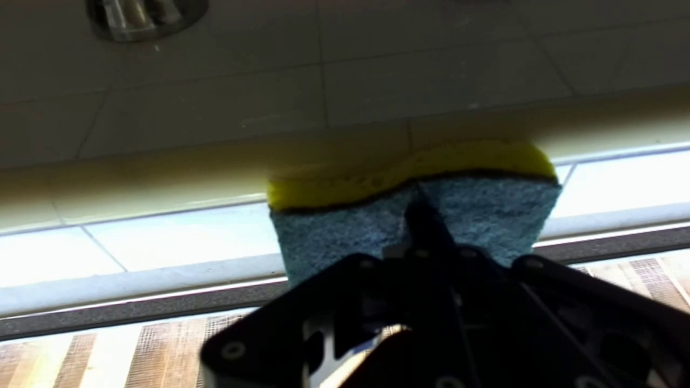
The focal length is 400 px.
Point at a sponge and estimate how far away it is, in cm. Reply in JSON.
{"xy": [487, 181], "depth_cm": 15.4}
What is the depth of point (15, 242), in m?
0.18
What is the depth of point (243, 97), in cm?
18.8
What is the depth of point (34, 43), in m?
0.24
